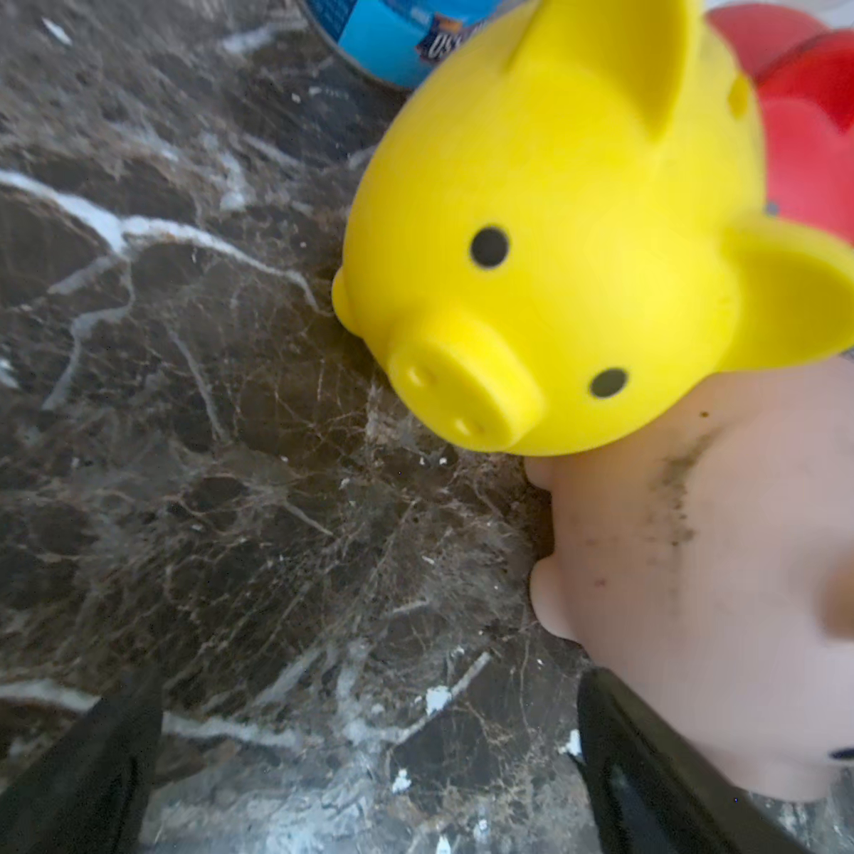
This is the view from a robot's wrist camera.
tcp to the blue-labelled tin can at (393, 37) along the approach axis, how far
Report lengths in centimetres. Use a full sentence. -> The forward distance from the fingertips along the gripper's axis to the blue-labelled tin can at (393, 37) is 15.8 centimetres.
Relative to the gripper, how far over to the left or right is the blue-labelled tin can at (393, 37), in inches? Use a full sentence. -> The left/right displacement of the blue-labelled tin can at (393, 37) relative to the tool tip is 0.4 inches to the right.
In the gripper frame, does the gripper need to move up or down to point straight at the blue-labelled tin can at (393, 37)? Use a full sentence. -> To aim directly at the blue-labelled tin can at (393, 37), the end effector must shift, in its own frame, up.
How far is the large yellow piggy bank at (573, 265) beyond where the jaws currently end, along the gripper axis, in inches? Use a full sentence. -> The forward offset of the large yellow piggy bank at (573, 265) from the gripper's fingertips along the gripper's axis is 1.2 inches.
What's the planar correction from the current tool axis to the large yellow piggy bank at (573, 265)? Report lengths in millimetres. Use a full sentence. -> The sideways and vertical offset from the gripper's axis to the large yellow piggy bank at (573, 265) is 39 millimetres to the right and 73 millimetres up.
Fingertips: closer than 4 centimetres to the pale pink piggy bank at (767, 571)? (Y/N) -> N
